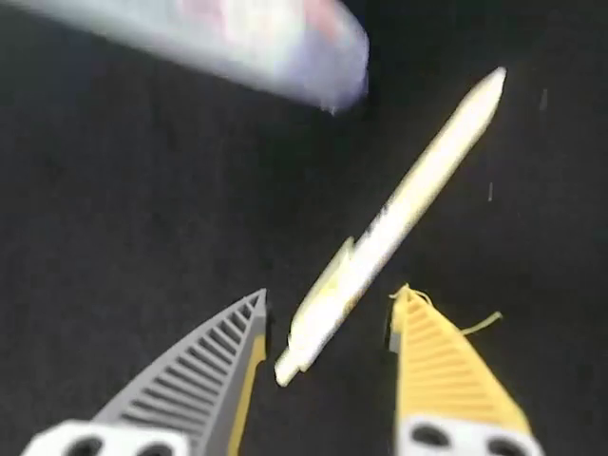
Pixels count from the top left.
[request] How far apart are pixel <504, 213> and the pen at pixel <399, 214> in real space, point to point? [centimeters] Just the number.
[reply] 4.2
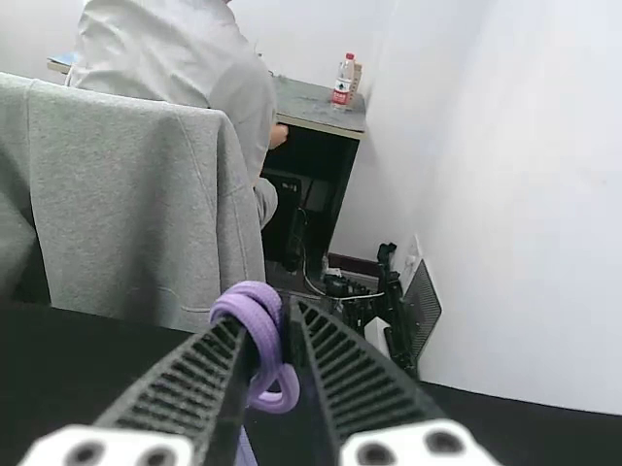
[request] How far apart are pixel <269, 427> and pixel <27, 426> in real space, point to point? [centimeters] Just the number.
[reply] 24.0
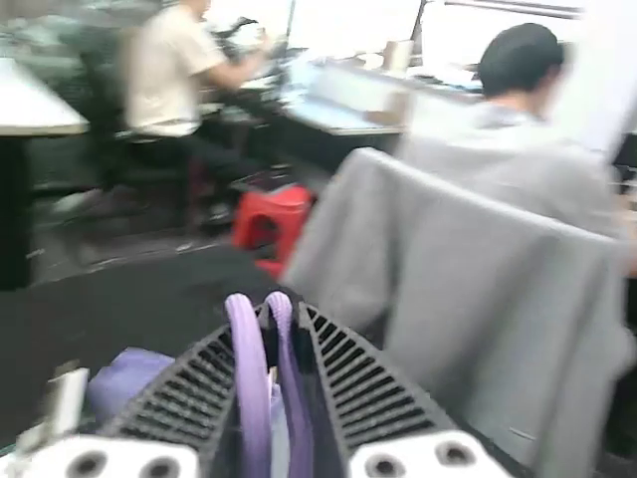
[request] How far apart are pixel <321, 304> and the strap at pixel <254, 378> in real space, point to point? [centimeters] Just the number.
[reply] 71.2
